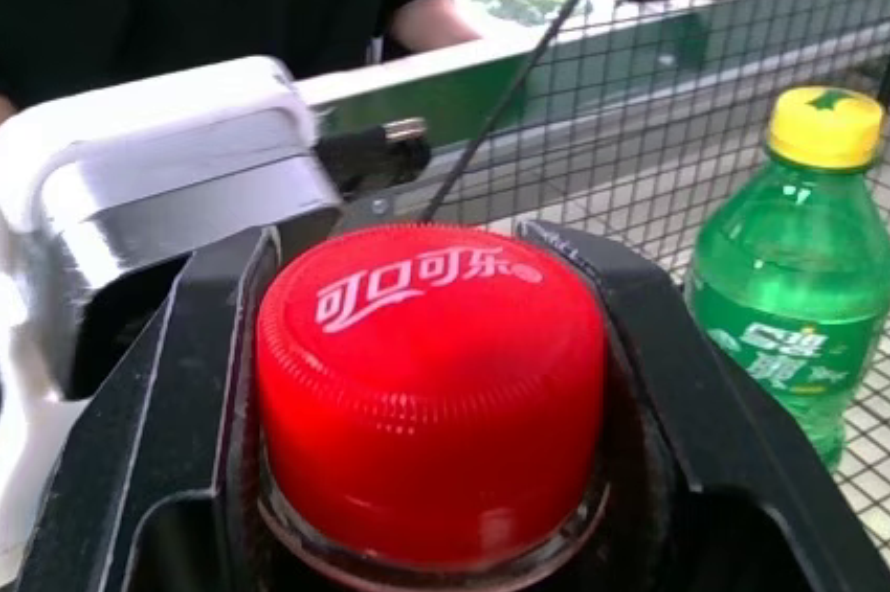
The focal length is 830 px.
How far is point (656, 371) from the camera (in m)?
0.065
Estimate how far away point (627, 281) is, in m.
0.076
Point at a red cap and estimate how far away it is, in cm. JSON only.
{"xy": [428, 383], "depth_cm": 6.2}
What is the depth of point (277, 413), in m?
0.067
